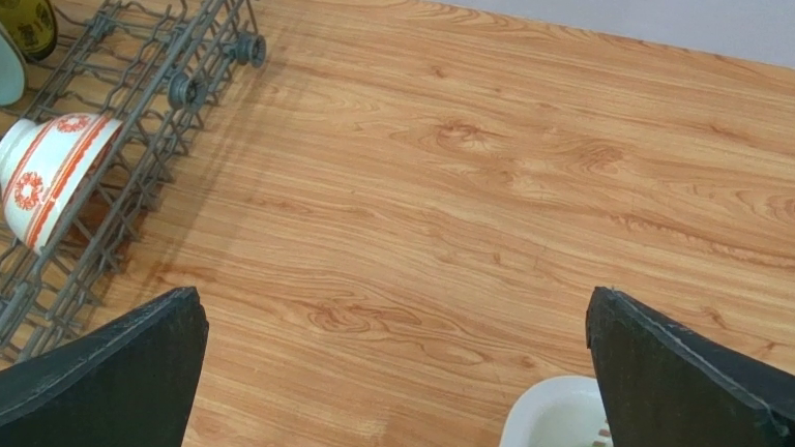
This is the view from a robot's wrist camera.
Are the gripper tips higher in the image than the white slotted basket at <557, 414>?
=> yes
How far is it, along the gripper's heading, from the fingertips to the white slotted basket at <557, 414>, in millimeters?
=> 67 mm
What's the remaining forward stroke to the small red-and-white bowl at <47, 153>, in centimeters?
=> 23.6 cm
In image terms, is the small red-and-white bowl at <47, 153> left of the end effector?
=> yes
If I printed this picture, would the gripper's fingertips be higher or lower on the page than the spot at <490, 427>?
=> higher
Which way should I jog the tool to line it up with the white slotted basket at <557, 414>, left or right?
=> right
